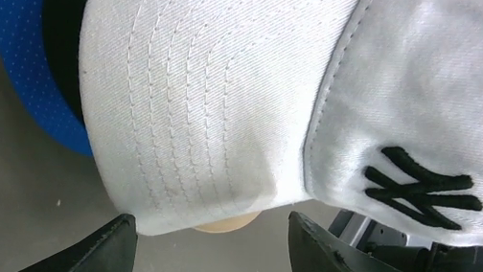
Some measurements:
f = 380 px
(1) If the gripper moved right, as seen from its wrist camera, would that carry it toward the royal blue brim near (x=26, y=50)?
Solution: no
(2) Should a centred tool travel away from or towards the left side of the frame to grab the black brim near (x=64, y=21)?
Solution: towards
